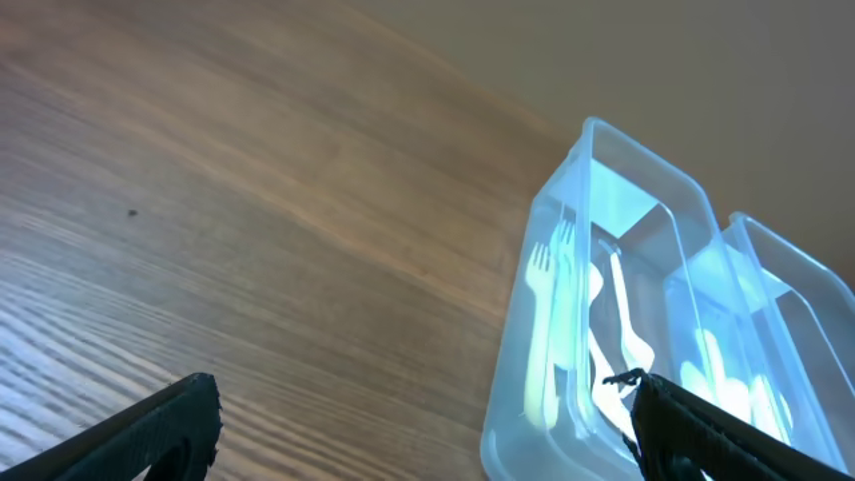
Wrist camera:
**Question:** how much sideways and how much vertical for the gripper to target the fork near [544, 416]
Reply in plain English.
**Answer:** In the plane perpendicular to the gripper's axis, the tool must move to align with the fork near [544, 416] by 5.4 centimeters to the right and 8.8 centimeters down.

**Question:** How far should I advance the hand so its fingertips are level with the fork near [544, 416]? Reply in plain English.
**Answer:** Moving straight along its axis, the tool tip reaches the level of the fork near [544, 416] after 7.3 centimeters.

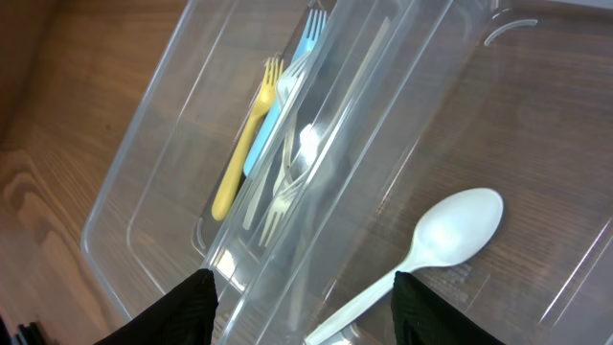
**Question:** How far should I advance the hand so its fingertips are level with the fork near [228, 186]? Reply in plain English.
**Answer:** Moving straight along its axis, the tool tip reaches the level of the fork near [228, 186] after 18.4 centimeters.

